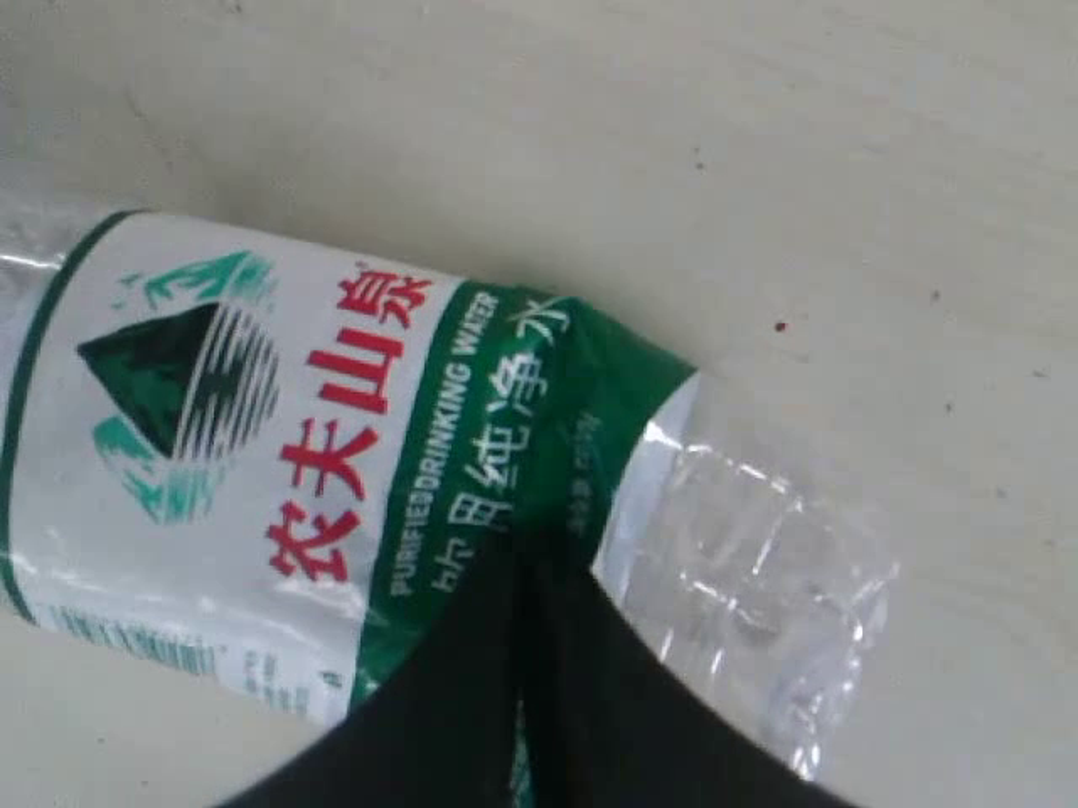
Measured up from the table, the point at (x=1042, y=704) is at 0.0 cm.
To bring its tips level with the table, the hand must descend 2.3 cm.
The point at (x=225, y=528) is 3.2 cm above the table.
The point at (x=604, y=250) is 0.0 cm above the table.
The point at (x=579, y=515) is 2.3 cm above the table.
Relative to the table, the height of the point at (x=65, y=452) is 3.2 cm.
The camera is 11.6 cm above the table.
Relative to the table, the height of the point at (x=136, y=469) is 3.0 cm.
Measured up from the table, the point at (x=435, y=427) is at 2.2 cm.
